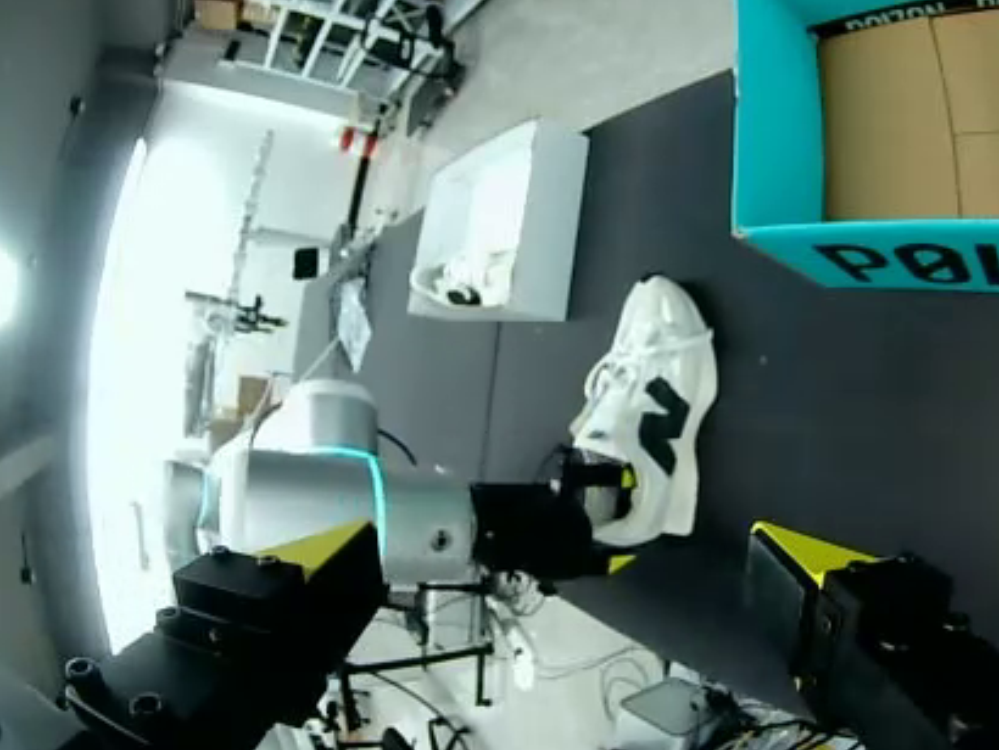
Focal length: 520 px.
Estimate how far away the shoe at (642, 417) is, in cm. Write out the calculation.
True size ~ 27.9 cm
Edge pixels: (619, 546), (667, 280)
Size in pixels = sqrt((667 - 619)**2 + (546 - 280)**2) = 270 px
Distance = focal length * true size / size in pixels = 520 * 27.9 / 270 = 53.7 cm
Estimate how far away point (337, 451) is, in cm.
37.7
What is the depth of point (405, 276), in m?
1.310
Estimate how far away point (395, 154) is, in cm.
436.9
